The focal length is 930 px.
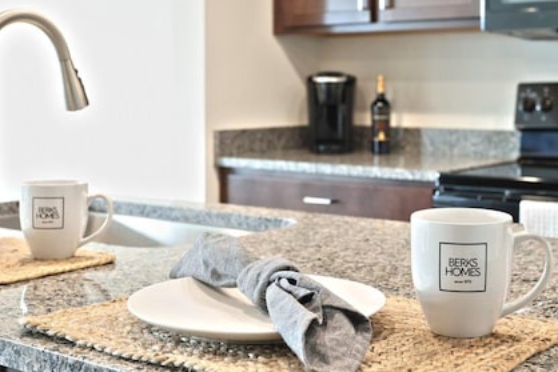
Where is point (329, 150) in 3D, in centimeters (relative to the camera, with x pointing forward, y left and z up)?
(366, -20, 14)

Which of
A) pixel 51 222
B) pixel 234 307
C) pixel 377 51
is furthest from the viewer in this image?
pixel 377 51

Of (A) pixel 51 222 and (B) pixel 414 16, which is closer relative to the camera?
(A) pixel 51 222

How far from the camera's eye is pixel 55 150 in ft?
14.1

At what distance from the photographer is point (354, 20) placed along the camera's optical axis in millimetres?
3454

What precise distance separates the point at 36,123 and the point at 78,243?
3.14 m

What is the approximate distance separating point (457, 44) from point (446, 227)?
284 centimetres

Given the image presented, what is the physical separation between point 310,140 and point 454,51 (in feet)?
2.27

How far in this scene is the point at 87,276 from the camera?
125cm

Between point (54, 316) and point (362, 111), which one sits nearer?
point (54, 316)

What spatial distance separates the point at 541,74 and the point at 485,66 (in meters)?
0.23

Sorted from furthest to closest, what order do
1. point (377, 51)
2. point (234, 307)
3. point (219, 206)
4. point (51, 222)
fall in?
point (377, 51), point (219, 206), point (51, 222), point (234, 307)

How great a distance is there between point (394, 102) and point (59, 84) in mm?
1585

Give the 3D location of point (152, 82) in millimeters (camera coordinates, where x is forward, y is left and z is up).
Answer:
(3743, 506, 419)

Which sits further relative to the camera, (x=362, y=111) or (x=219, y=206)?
(x=362, y=111)

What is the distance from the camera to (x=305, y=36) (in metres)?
3.89

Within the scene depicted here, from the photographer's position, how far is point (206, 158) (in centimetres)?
348

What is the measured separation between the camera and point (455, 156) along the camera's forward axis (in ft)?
11.7

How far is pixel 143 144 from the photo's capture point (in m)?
3.79

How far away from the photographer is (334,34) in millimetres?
3608

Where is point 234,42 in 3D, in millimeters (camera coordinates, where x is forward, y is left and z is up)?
(3554, 171, 553)

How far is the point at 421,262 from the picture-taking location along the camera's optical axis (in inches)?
34.2

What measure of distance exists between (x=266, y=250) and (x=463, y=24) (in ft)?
6.49
